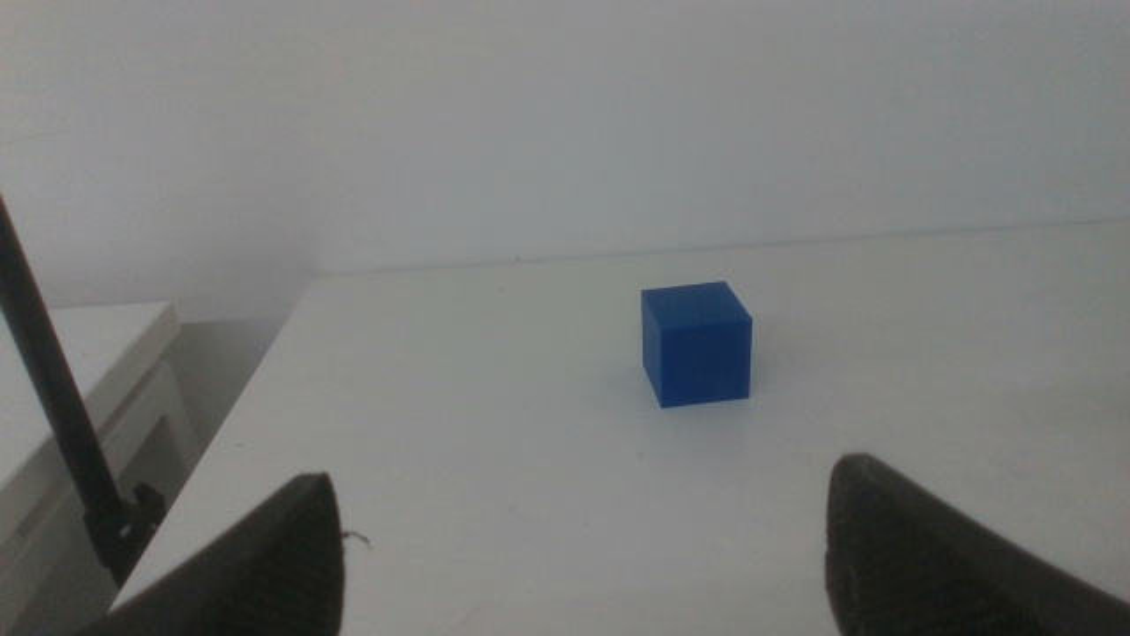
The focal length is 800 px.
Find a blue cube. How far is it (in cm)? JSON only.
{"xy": [696, 317], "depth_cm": 42.8}
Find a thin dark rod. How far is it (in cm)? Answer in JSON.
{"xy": [25, 310], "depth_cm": 41.1}
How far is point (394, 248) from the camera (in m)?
0.652
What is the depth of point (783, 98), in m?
0.596
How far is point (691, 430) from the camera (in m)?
0.430
